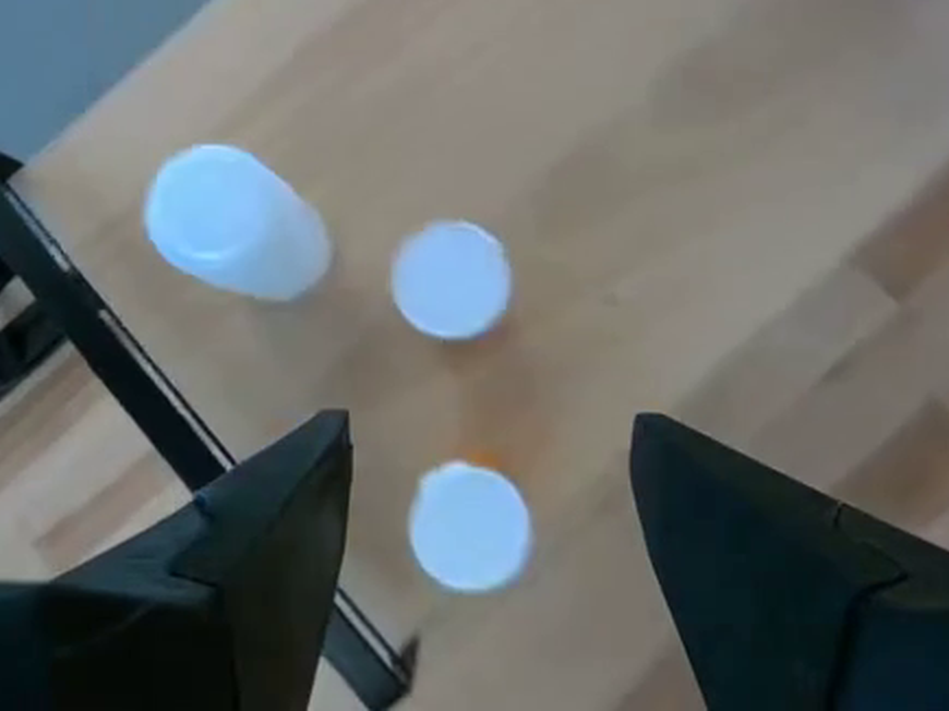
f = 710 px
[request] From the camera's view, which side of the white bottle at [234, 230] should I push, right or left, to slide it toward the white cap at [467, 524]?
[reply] Left.
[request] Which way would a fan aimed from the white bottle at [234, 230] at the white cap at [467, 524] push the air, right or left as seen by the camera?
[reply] Right.
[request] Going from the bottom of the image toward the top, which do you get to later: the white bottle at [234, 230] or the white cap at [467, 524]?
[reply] The white bottle.
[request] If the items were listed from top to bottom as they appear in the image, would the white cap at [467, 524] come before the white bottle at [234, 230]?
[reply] No.
